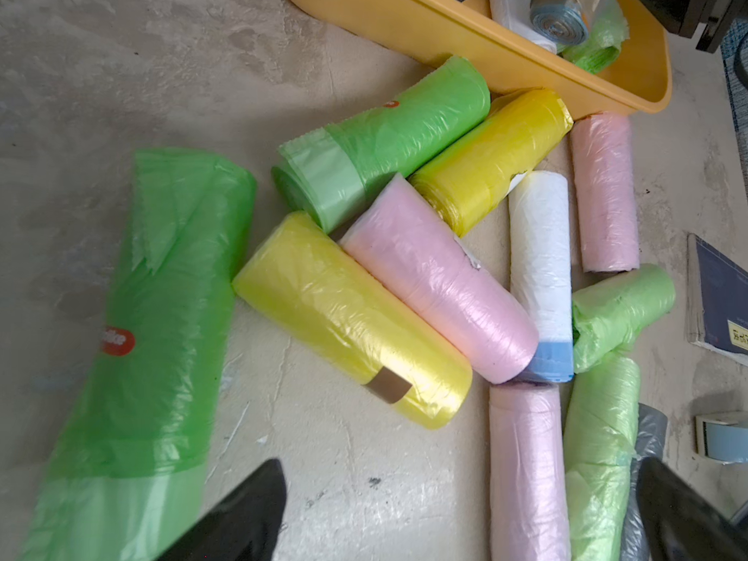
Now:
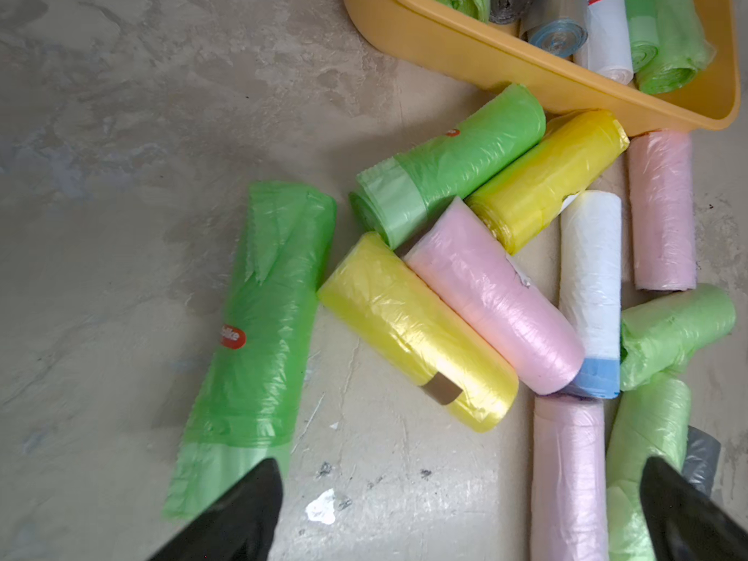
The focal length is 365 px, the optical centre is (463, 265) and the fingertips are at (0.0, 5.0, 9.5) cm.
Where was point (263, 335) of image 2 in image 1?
[160, 337]
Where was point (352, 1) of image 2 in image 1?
out of view
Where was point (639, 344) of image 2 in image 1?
[591, 324]
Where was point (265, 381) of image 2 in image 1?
[164, 393]
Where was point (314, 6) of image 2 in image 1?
out of view
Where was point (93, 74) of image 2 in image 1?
out of view
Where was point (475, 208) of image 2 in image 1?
[419, 187]
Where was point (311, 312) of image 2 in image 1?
[225, 306]
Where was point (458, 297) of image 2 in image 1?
[403, 283]
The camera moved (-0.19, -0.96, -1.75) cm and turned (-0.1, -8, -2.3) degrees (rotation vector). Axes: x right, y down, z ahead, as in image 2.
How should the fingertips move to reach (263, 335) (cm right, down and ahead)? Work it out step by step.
Match in image 1: (160, 337)
Lens distortion: small
With the camera's turn undone = (160, 337) rotated by (0.1, 8, 2.3) degrees = (235, 319)
Shift in x = 235 - 263 = -28 px
Pixels from centre = 235 - 463 = -228 px
Depth = (focal length · move right - pixels from centre · move ahead) / shift = (365 · (-0.19) - (-228) · (-1.75)) / (-28) = (-69.35 - 399) / (-28) = -468.35 / (-28) = 16.7 cm
Right of the camera ≈ -9.1 cm
Down from the camera ≈ 3.0 cm
From the fingertips = (right, down, depth) - fingertips = (-9.1, 3.0, 16.7) - (0.0, 5.0, 9.5) = (-9.1, -2.0, 7.2) cm
Would the fingertips close on that exact spot? no
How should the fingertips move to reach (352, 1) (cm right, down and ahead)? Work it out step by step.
Match in image 1: out of view, so can't triangulate
Depth ≈ 21.6 cm
Right of the camera ≈ -6.5 cm
Down from the camera ≈ -14.7 cm
From the fingertips = (right, down, depth) - fingertips = (-6.5, -14.7, 21.6) - (0.0, 5.0, 9.5) = (-6.5, -19.7, 12.1) cm
Would the fingertips close on that exact spot? no
